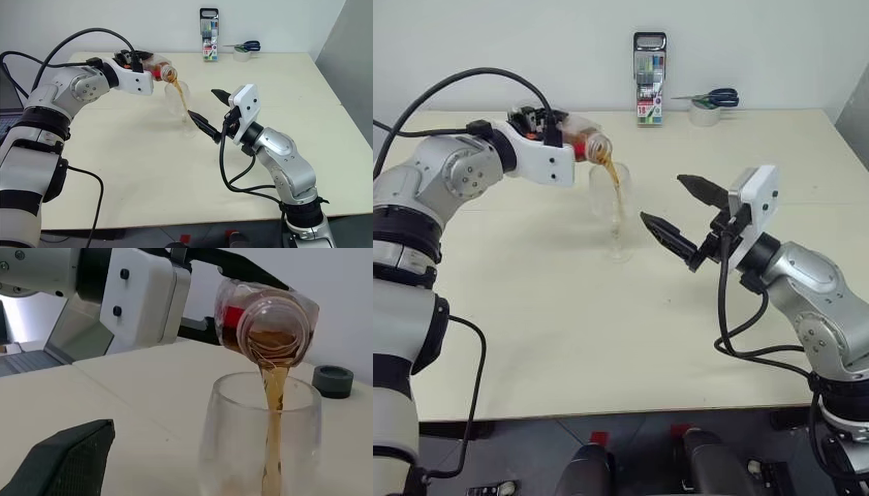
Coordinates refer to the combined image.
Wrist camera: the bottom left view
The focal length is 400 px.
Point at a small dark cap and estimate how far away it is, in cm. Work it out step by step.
Pixel: (333, 380)
Edges: (313, 378), (352, 385)
Span in pixels = sqrt((352 - 313)^2 + (385 - 378)^2) = 40 px
Actual span: about 6.4 cm
Depth = focal length * actual span / span in pixels = 400 * 6.4 / 40 = 64.0 cm
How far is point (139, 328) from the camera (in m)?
0.22
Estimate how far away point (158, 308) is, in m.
0.22
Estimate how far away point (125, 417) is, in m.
0.55
